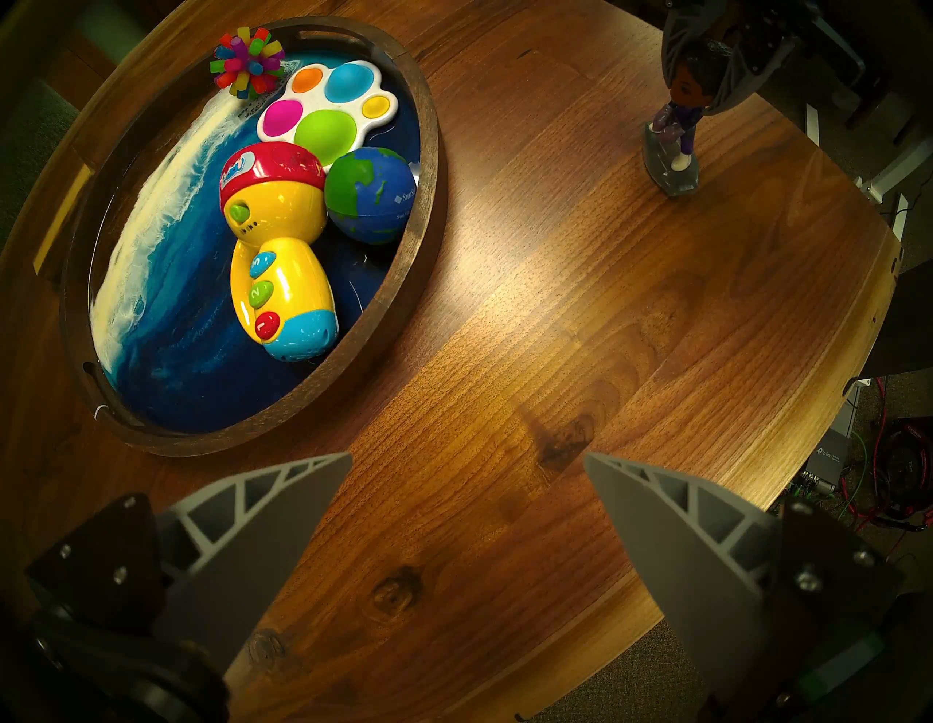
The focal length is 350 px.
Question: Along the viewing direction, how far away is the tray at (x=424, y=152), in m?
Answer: ~0.237 m.

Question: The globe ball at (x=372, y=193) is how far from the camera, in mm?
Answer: ~212 mm.

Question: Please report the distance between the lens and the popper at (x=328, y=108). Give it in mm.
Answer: ~285 mm.

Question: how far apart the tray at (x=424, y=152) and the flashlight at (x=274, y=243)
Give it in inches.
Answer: ~4.7 in.

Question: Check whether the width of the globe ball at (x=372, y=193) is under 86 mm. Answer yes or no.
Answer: Yes.

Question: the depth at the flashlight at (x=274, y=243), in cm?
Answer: ~22.3 cm.

